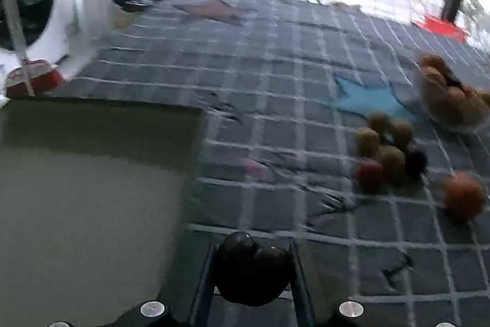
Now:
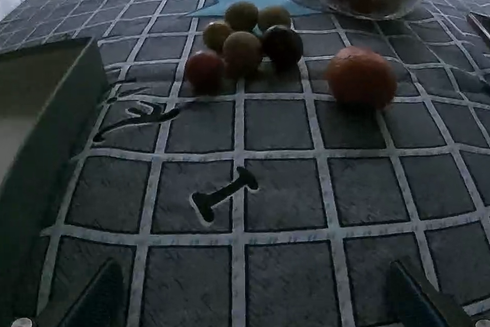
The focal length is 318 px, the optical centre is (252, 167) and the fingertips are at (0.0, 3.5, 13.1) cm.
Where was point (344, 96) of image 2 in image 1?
[456, 210]
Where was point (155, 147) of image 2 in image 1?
[348, 234]
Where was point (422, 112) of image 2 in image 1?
out of view
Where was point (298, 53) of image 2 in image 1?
[423, 168]
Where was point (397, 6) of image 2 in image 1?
[475, 123]
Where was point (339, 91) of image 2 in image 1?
[454, 206]
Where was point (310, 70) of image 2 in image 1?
[428, 181]
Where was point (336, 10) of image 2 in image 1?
[435, 121]
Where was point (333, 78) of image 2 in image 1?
[452, 197]
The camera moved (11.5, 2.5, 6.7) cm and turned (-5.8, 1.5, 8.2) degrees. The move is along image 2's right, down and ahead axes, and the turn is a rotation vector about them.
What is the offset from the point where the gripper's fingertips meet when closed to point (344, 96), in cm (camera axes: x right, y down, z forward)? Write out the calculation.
Match in image 1: (456, 210)
Lens distortion: too large to triangulate
Depth by eye ≈ 16.0 cm
Right of the camera ≈ 4.9 cm
Down from the camera ≈ -3.8 cm
From the fingertips = (right, down, depth) - fingertips = (4.9, -3.8, 16.0) - (0.0, 3.5, 13.1) = (4.9, -7.3, 2.9) cm
Between the fingers? no
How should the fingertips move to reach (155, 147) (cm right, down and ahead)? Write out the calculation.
Match in image 1: (348, 234)
Lens distortion: small
With the camera's turn undone = (348, 234) rotated by (5.8, -1.5, -8.2) degrees = (344, 187)
Parallax in x = 344 - 155 = 189 px
Pixels from centre = 344 - 252 = 92 px
Depth = (focal length · move right - pixels from centre · move ahead) / parallax = (318 · 11.5 - 92 · 6.7) / 189 = (3657 - 616.4) / 189 = 3040.6 / 189 = 16.1 cm
Right of the camera = (x - centre x) · depth / focal length = (155 - 252) · 16.1 / 318 = -4.9 cm
Down from the camera = (y - centre y) · depth / focal length = (147 - 167) · 16.1 / 318 = -1.0 cm
From the fingertips = (right, down, depth) - fingertips = (-4.9, -1.0, 16.1) - (0.0, 3.5, 13.1) = (-4.9, -4.5, 3.0) cm
Between the fingers? no
